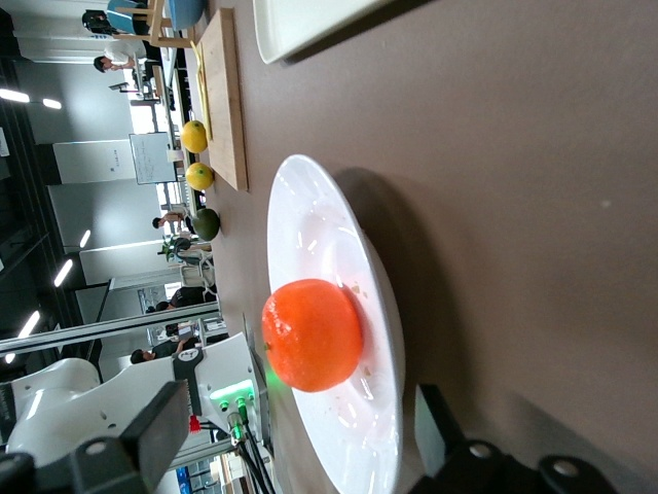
<question>In the direction the gripper is pointing, would moving 3.4 inches leave the fingertips short of the plate at (316, 239)?</question>
<answer>yes</answer>
<question>Should the gripper go up or down in the frame to approach the plate at (316, 239)?</question>
<answer>up</answer>
<question>Hey, if I nudge the gripper 1.9 inches forward, are the fingertips going to end up short of the orange at (312, 329)?</question>
<answer>yes</answer>
